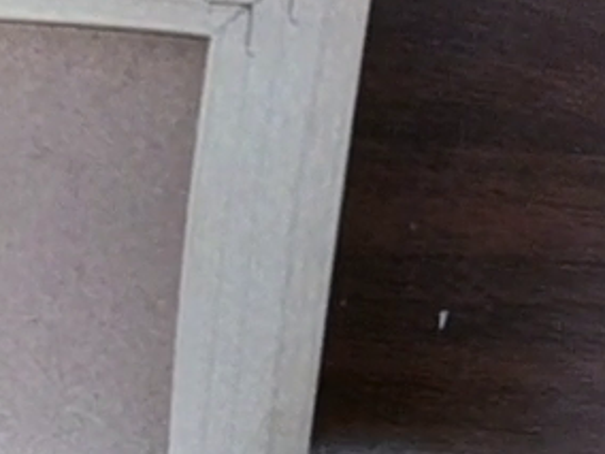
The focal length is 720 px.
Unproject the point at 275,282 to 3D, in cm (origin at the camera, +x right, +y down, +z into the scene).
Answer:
(-0.3, 0.7, 8.8)

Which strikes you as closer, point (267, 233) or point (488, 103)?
point (267, 233)

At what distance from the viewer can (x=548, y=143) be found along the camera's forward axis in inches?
4.25

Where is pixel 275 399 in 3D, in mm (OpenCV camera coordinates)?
(-3, 21, 85)

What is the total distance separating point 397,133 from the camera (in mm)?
109

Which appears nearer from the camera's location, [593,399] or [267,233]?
[267,233]

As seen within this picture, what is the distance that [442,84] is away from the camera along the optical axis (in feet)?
0.354

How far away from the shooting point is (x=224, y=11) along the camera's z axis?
0.284 feet

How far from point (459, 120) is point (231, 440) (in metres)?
0.058

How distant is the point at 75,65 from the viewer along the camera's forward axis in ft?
0.313

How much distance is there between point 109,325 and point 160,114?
0.030m

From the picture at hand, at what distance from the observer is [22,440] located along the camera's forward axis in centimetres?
10.0

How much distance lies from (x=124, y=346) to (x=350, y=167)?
43 mm

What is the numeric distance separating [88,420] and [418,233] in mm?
57

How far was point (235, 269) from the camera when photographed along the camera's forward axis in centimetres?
8.9

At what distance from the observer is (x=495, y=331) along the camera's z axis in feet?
0.367

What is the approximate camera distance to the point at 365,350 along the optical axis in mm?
113

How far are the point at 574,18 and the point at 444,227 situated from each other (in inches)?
1.56

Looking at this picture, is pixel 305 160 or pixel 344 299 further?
pixel 344 299

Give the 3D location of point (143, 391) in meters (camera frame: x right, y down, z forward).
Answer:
(-0.022, 0.023, 0.098)

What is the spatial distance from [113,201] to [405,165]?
0.144ft
